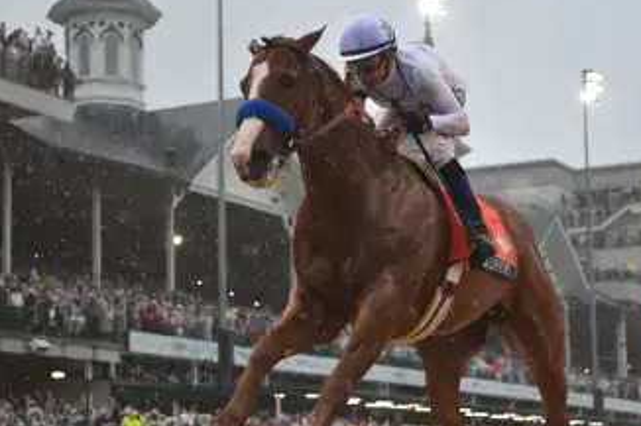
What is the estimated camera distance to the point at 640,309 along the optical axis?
74876 millimetres

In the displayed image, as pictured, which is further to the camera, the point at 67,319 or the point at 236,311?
the point at 236,311

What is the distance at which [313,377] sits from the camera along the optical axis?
42.7 meters

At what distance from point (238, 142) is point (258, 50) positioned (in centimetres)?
77

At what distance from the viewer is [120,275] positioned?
155ft

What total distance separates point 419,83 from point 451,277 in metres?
1.24

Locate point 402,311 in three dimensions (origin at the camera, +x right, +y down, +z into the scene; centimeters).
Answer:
(44, 53, 774)

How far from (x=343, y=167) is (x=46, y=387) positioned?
29930mm

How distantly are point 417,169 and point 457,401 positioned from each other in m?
1.77

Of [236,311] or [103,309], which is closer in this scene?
[103,309]

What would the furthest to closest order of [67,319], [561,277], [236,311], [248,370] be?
[561,277] → [236,311] → [67,319] → [248,370]

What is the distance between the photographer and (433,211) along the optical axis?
838 cm

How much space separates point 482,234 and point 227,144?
34593 millimetres

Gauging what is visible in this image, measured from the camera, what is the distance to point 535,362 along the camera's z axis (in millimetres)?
9811

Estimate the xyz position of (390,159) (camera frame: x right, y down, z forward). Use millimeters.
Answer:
(403, -307, 8264)

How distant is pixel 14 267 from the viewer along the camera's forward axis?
146 feet

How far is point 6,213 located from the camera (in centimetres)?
3622

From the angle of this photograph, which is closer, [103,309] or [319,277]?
[319,277]

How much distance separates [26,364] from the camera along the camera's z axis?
120 feet

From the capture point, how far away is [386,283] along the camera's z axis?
25.2 feet

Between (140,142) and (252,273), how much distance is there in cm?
973

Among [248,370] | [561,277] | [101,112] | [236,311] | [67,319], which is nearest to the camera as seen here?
[248,370]

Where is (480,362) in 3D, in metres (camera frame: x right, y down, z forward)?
(5.79, 5.40, 51.63)
